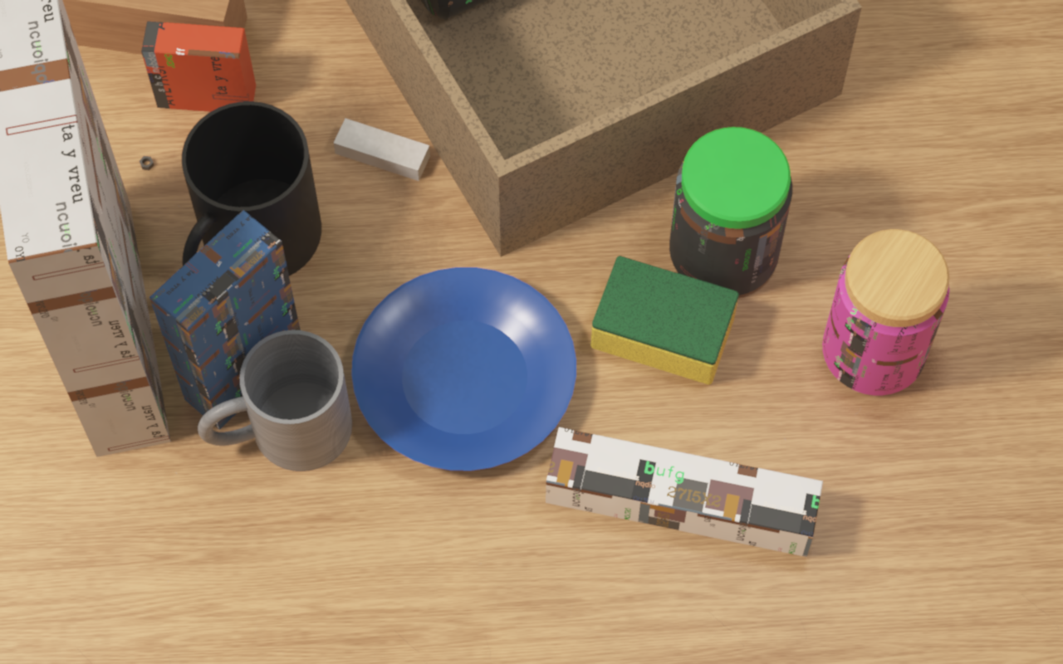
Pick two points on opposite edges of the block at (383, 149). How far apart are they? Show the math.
True size ≈ 7.3 cm
Opposite edges: (337, 134), (426, 164)
Size in the image = √((426 - 337)² + (164 - 134)²) = 94 px
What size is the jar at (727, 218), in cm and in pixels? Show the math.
True size ≈ 11.9 cm
Opposite edges: (714, 283), (746, 129)
Size in the image = √((746 - 714)² + (283 - 129)²) = 157 px
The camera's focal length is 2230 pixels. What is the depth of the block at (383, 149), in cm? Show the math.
Depth = focal length × true size / size in the image = 2230 × 7.3 / 94 = 173.2 cm
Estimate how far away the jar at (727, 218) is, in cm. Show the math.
Depth = focal length × true size / size in the image = 2230 × 11.9 / 157 = 169.0 cm
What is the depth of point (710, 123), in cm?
166.2
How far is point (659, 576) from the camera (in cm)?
156.3
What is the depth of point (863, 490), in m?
1.591
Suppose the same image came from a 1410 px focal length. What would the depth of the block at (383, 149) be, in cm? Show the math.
Depth = focal length × true size / size in the image = 1410 × 7.3 / 94 = 109.5 cm
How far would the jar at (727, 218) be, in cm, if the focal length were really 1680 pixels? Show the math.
Depth = focal length × true size / size in the image = 1680 × 11.9 / 157 = 127.3 cm
